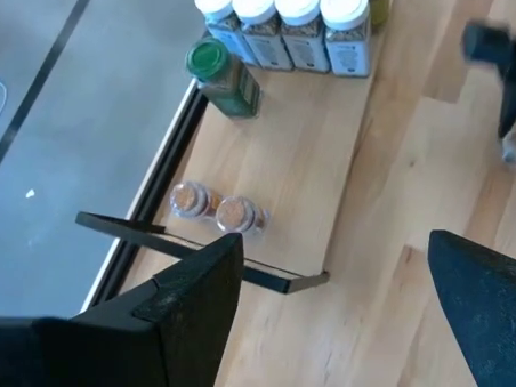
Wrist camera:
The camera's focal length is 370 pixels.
Which side would I find the green-lidded jar near <230, 88> on relative to my fingers, left or right?
left

How far is the small jar near <240, 215> beyond where the jaws currently end, along the gripper axis?
249 millimeters

Figure out whether the white-lidded jar near <344, 3> lies left or right of the hand.
right

gripper has to go left to reach the green lid?
yes

How much more must the gripper move forward for its fingers to be level with the green-lidded jar near <230, 88>?
293 millimeters

Distance the end effector must still advance to draw level with the white-lidded jar near <344, 3>?
243 millimeters

